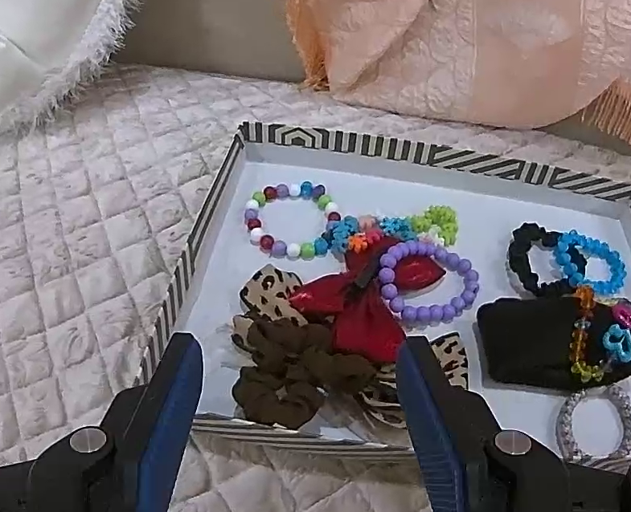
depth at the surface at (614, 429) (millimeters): 251
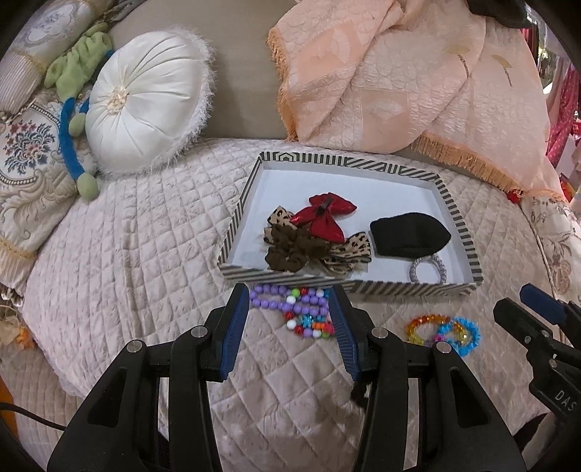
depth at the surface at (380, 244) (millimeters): 266
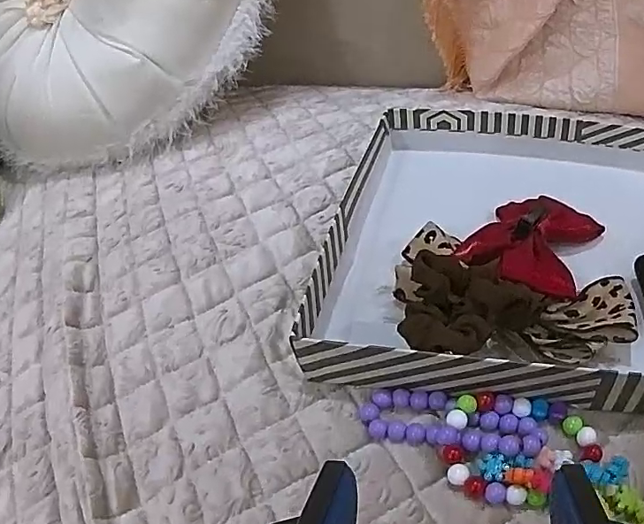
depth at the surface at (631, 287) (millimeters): 284
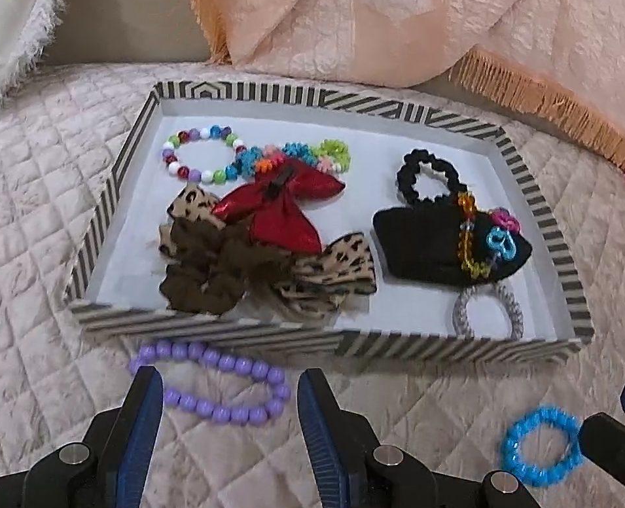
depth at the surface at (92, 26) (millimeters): 414
